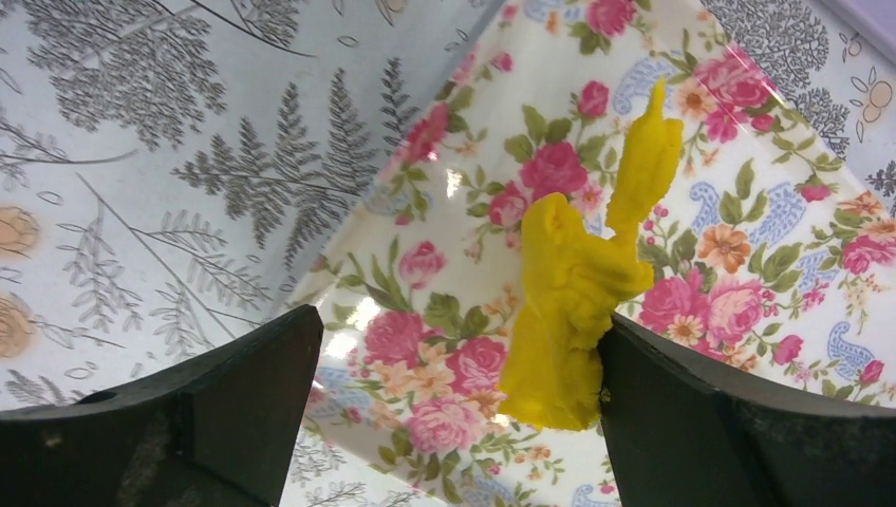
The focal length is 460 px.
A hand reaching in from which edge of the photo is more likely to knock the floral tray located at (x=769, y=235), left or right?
right

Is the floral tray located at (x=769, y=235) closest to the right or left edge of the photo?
right

